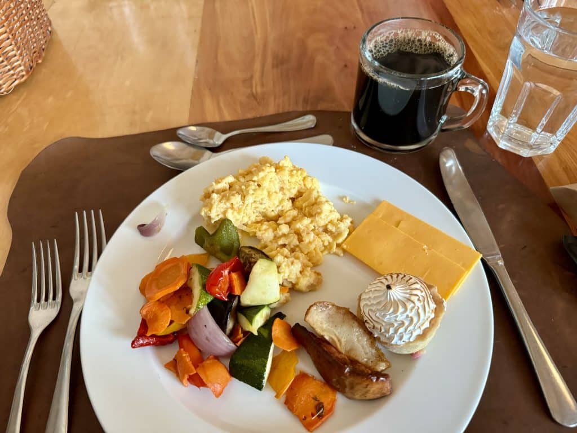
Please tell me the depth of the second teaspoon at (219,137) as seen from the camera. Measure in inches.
19.4 in
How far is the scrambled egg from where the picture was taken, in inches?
16.8 in
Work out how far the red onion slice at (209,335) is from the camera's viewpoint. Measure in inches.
14.3 in
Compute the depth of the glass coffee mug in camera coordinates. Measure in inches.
16.7 in
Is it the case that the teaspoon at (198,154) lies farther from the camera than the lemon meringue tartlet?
yes
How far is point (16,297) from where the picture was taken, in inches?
16.0 in
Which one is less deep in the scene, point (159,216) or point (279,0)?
point (159,216)
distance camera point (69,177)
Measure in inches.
18.7 in
